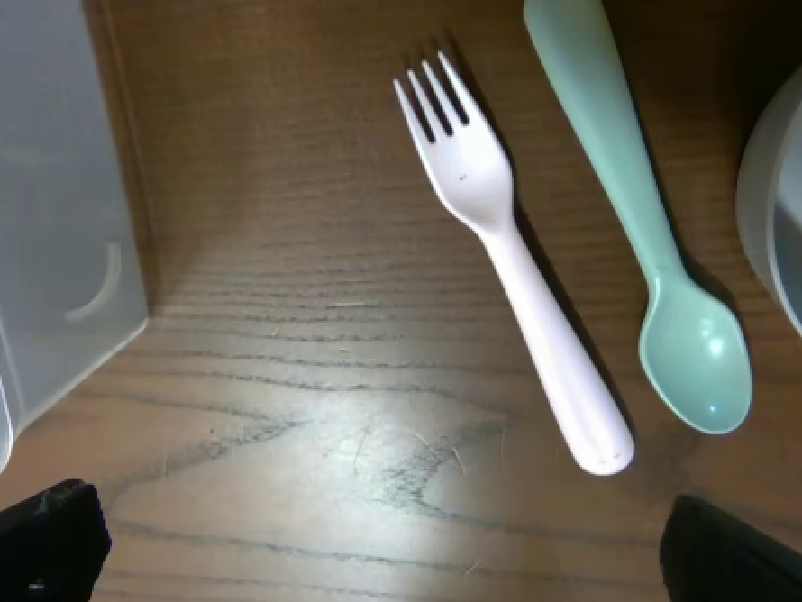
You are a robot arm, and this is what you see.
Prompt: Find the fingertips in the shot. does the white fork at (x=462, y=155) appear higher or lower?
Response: higher

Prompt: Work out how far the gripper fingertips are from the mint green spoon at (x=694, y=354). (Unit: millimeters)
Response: approx. 152 millimeters

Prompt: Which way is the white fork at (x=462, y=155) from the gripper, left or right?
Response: right

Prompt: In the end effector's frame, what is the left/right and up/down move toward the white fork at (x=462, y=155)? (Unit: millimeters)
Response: right: 28 millimeters / up: 41 millimeters

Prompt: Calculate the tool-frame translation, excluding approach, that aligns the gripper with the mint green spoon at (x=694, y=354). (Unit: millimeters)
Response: right: 108 millimeters / down: 21 millimeters

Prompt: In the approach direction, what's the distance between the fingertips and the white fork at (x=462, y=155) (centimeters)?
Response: approx. 12.6 centimeters

